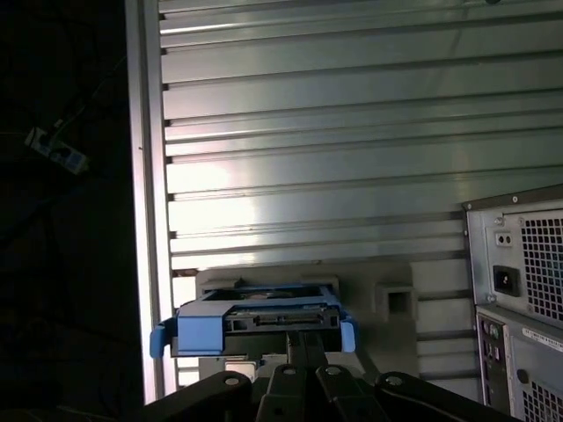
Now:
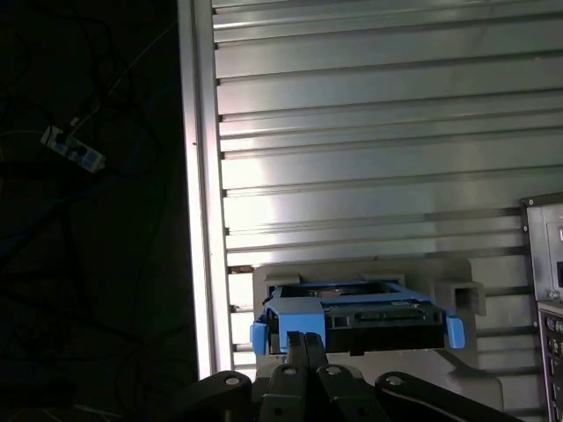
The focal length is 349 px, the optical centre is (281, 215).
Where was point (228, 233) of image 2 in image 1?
[174, 236]
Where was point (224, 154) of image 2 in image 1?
[172, 158]
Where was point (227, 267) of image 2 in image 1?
[171, 270]
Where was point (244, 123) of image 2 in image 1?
[193, 127]
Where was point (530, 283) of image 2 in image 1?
[470, 287]
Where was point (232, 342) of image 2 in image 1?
hidden
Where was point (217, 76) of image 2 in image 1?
[164, 81]
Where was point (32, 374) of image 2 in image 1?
[16, 375]
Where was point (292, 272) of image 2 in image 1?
[233, 276]
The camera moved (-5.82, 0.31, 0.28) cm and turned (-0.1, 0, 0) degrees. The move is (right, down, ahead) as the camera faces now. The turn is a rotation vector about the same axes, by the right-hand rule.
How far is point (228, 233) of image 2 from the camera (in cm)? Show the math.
Same point in image 1: (174, 236)
Lens distortion: small
Without the rotation = (174, 236) rotated by (0.1, 0, 0) degrees = (174, 235)
Parallax in x = 174 - 228 = -54 px
Pixels from centre = 174 - 281 = -107 px
Depth = (focal length × move right - pixels from centre × move ahead) / parallax = (349 × (-5.82) - (-107) × 0.28) / (-54) = (-2031.18 - (-29.96)) / (-54) = -2001.22 / (-54) = 37.1 cm
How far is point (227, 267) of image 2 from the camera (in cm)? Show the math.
Same point in image 1: (171, 270)
Lens distortion: small
Without the rotation = (171, 270) rotated by (0.1, 0, 0) degrees = (171, 269)
Parallax in x = 171 - 227 = -56 px
Pixels from centre = 171 - 281 = -110 px
Depth = (focal length × move right - pixels from centre × move ahead) / parallax = (349 × (-5.82) - (-110) × 0.28) / (-56) = (-2031.18 - (-30.8)) / (-56) = -2000.38 / (-56) = 35.7 cm
